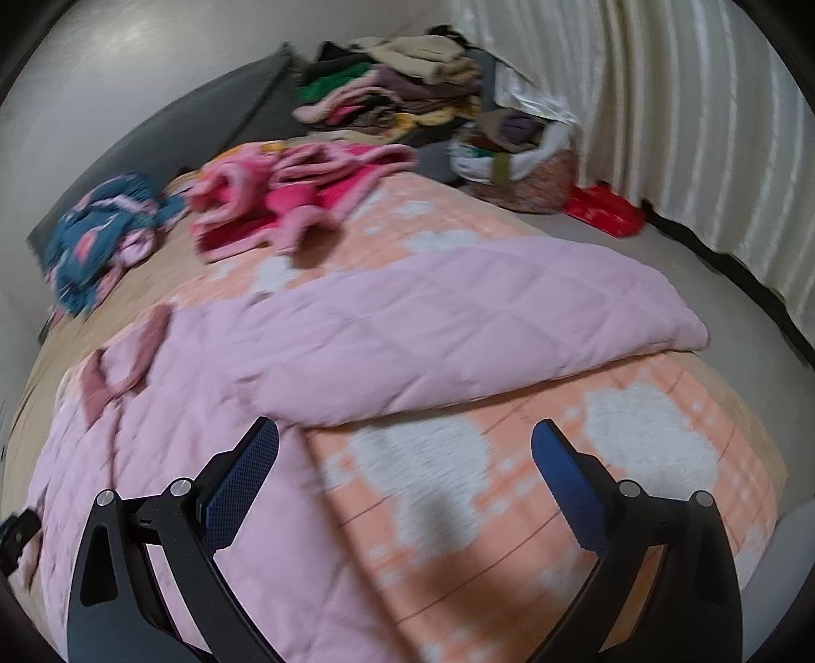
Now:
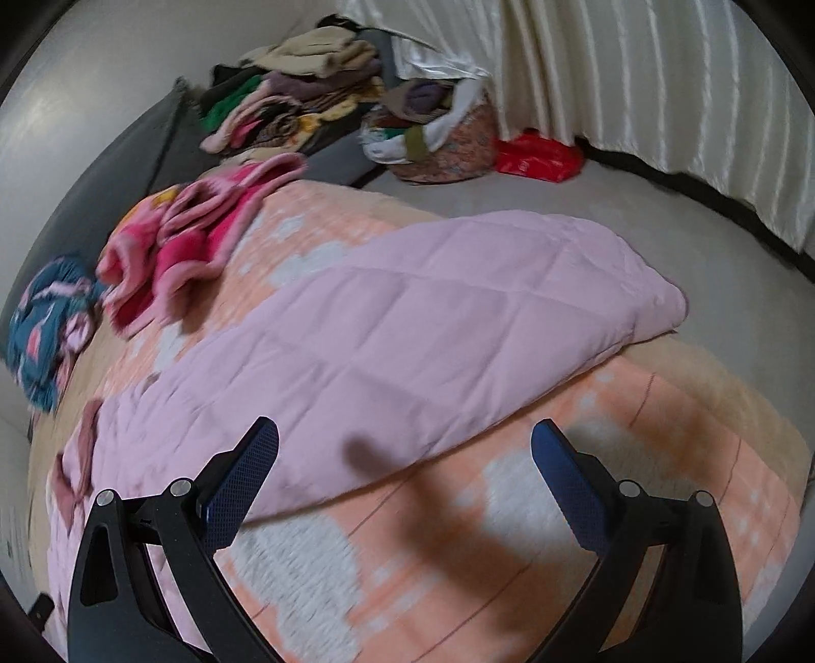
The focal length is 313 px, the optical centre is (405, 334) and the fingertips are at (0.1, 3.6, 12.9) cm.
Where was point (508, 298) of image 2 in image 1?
[607, 297]
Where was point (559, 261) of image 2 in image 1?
[636, 285]
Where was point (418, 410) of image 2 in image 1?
[557, 345]
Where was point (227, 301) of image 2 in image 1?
[353, 251]
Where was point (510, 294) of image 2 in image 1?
[608, 295]
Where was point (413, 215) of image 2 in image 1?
[532, 230]
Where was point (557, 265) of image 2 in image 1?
[635, 288]
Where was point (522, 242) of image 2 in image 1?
[614, 268]
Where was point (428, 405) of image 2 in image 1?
[561, 344]
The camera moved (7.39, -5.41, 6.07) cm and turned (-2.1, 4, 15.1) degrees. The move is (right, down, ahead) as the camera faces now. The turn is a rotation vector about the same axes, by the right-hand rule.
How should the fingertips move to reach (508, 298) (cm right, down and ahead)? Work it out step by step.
In image 1: (607, 297)
Lens distortion: too large to triangulate
Depth by eye ≈ 15.4 cm
Right of the camera ≈ 5.3 cm
Down from the camera ≈ -1.8 cm
Offset = (right, down, depth) - fingertips = (5.3, -1.8, 15.4) - (0.1, 3.6, 12.9) = (5.2, -5.4, 2.5) cm
If I closed now, would that point be between the fingertips? no
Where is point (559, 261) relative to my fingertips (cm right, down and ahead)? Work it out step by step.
In image 1: (636, 285)
Lens distortion: too large to triangulate
Depth by eye ≈ 15.7 cm
Right of the camera ≈ 8.6 cm
Down from the camera ≈ -4.1 cm
Offset = (right, down, depth) - fingertips = (8.6, -4.1, 15.7) - (0.1, 3.6, 12.9) = (8.5, -7.7, 2.8) cm
If I closed now, would that point be between the fingertips? no
